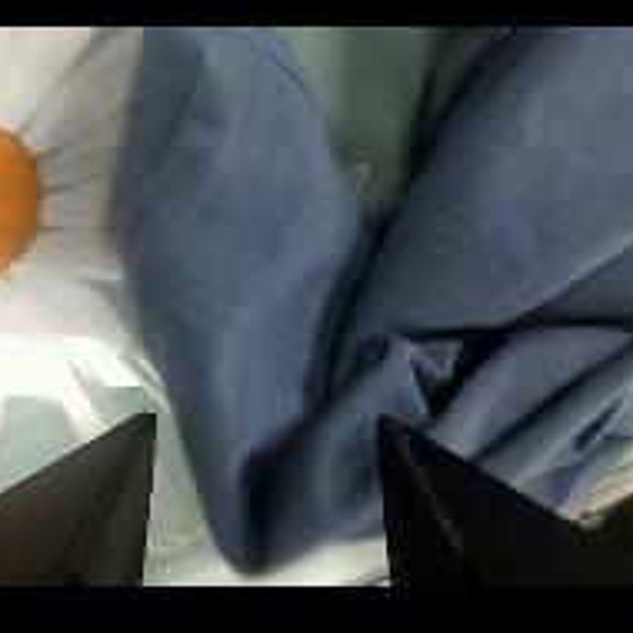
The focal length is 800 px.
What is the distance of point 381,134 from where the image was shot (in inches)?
9.73

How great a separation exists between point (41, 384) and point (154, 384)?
36 mm

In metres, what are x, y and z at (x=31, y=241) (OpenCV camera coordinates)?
(-0.064, -0.017, 0.177)

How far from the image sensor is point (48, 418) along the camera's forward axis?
204 mm

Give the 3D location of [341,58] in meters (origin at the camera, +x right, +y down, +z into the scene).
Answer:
(0.007, -0.072, 0.225)

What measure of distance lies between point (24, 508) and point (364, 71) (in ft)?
0.59

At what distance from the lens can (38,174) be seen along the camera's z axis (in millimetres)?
174

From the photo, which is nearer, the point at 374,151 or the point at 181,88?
the point at 181,88

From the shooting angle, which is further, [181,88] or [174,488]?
[174,488]

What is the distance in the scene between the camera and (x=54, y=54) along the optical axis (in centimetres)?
16.8

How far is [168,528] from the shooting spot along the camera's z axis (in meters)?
0.26

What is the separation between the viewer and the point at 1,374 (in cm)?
18.8

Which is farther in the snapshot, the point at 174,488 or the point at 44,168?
the point at 174,488

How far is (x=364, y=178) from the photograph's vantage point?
0.25 metres

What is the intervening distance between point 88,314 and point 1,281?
0.03 meters

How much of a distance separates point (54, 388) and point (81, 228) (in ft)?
0.14

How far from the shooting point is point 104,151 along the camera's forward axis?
0.607ft

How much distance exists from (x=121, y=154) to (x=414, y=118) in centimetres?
10.5

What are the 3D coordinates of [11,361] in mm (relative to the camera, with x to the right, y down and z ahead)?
(-73, 11, 188)

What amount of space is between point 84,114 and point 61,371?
64 millimetres

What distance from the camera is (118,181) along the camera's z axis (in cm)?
18.8
